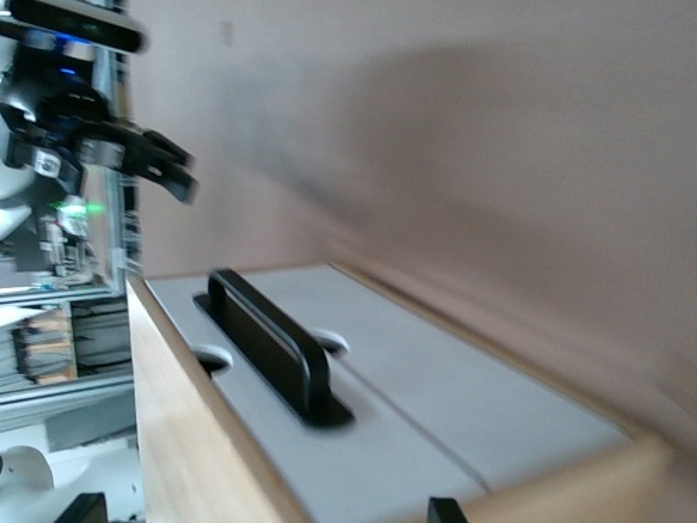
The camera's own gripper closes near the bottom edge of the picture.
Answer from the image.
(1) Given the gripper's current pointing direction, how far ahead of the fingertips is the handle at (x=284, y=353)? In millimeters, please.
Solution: Roughly 141 millimeters ahead of the tips.
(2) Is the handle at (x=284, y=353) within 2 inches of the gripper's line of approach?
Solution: yes
